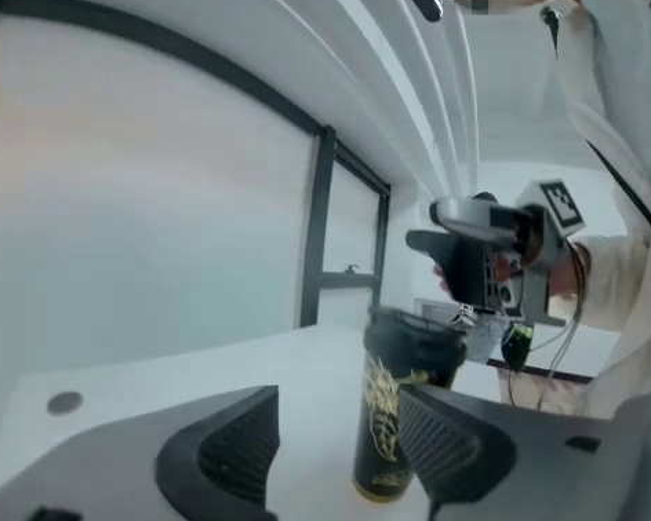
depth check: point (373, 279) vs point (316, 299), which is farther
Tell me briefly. Point (373, 279).
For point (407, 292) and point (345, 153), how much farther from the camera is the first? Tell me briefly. About 0.47 m.
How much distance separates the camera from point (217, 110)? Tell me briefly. That's 0.74 m.
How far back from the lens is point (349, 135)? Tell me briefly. It's 1.26 m away.
